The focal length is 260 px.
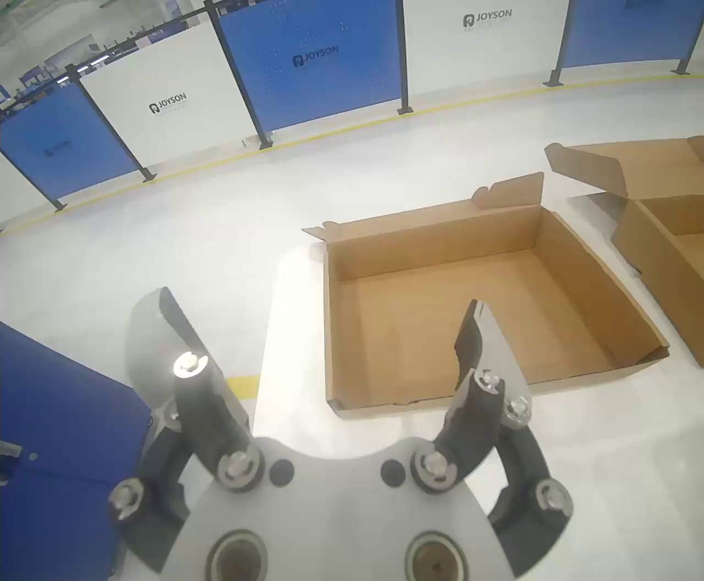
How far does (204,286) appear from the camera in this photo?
1565 mm

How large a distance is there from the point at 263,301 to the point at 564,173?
4.202 feet

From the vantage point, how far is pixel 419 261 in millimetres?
401

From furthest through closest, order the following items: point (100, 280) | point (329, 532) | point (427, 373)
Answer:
point (100, 280), point (427, 373), point (329, 532)

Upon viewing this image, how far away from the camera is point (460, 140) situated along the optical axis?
6.635ft

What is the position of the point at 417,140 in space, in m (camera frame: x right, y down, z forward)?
(0.642, -1.254, 2.164)

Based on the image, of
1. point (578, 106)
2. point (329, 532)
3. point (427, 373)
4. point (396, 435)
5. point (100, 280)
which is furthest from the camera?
point (578, 106)

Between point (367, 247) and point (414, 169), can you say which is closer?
point (367, 247)

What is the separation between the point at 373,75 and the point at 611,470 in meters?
3.00

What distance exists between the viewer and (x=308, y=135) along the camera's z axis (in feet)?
8.96

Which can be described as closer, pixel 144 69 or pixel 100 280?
pixel 100 280

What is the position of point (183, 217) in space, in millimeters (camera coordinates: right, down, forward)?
(-1314, -613, 2165)

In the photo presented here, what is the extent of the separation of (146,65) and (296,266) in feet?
9.98

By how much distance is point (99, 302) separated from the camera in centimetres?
168.3

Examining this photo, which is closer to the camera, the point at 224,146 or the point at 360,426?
the point at 360,426

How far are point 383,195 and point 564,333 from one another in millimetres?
1622

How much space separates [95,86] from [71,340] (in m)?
2.38

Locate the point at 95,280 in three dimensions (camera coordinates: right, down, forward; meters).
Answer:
(-1.816, -0.074, 1.856)

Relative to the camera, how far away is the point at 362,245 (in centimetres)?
38.8

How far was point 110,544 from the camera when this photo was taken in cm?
77.0

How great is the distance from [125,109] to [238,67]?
1213mm

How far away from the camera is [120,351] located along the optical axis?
1.37 metres

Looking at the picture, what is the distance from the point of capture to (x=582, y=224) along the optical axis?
0.40 m
